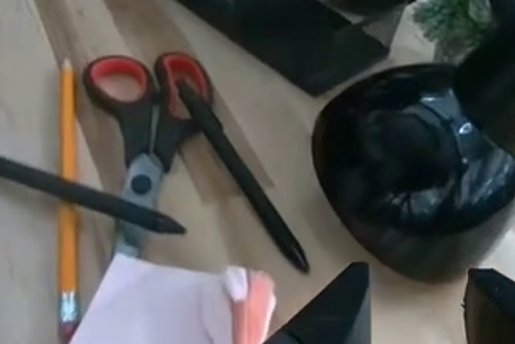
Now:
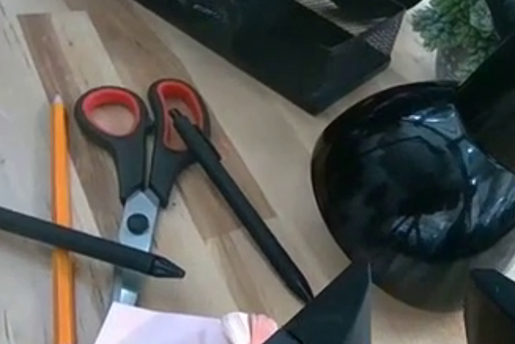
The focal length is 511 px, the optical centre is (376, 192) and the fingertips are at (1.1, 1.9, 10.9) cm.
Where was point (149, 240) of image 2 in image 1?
[152, 200]
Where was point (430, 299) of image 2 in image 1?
[419, 269]
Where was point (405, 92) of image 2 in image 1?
[404, 72]
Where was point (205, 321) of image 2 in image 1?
[205, 275]
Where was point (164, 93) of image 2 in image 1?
[171, 66]
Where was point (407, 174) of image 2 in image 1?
[402, 150]
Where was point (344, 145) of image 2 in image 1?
[341, 121]
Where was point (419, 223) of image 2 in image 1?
[411, 198]
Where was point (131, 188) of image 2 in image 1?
[136, 151]
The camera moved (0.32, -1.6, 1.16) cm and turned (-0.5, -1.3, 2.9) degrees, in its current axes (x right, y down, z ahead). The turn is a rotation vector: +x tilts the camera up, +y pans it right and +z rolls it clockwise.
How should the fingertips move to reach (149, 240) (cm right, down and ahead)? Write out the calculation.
In image 1: (152, 200)
Lens distortion: small
Without the rotation = (152, 200) rotated by (0.5, 1.3, -2.9) degrees = (166, 206)
Disparity in y = 206 - 240 = -34 px
Pixels from centre = 206 - 192 = 14 px
Depth = (focal length · move down - pixels from centre · move ahead) / disparity = (511 · (-1.6) - 14 · 1.16) / (-34) = (-817.6 - 16.24) / (-34) = -833.84 / (-34) = 24.5 cm
Right of the camera = (x - centre x) · depth / focal length = (149 - 376) · 24.5 / 511 = -10.9 cm
Down from the camera = (y - centre y) · depth / focal length = (240 - 192) · 24.5 / 511 = 2.3 cm
Offset = (right, down, depth) - fingertips = (-10.9, 2.3, 24.5) - (1.1, 1.9, 10.9) = (-12.0, 0.4, 13.6) cm
Between the fingers? no
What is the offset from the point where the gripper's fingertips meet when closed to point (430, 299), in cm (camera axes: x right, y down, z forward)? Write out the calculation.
In image 1: (419, 269)
Lens distortion: small
Without the rotation = (419, 269) rotated by (0.5, 1.3, -2.9) degrees = (434, 262)
Disparity in y = 262 - 299 = -37 px
Pixels from centre = 262 - 192 = 70 px
Depth = (focal length · move down - pixels from centre · move ahead) / disparity = (511 · (-1.6) - 70 · 1.16) / (-37) = (-817.6 - 81.2) / (-37) = -898.8 / (-37) = 24.3 cm
Right of the camera = (x - centre x) · depth / focal length = (430 - 376) · 24.3 / 511 = 2.6 cm
Down from the camera = (y - centre y) · depth / focal length = (299 - 192) · 24.3 / 511 = 5.1 cm
Offset = (right, down, depth) - fingertips = (2.6, 5.1, 24.3) - (1.1, 1.9, 10.9) = (1.5, 3.2, 13.4) cm
Between the fingers? no
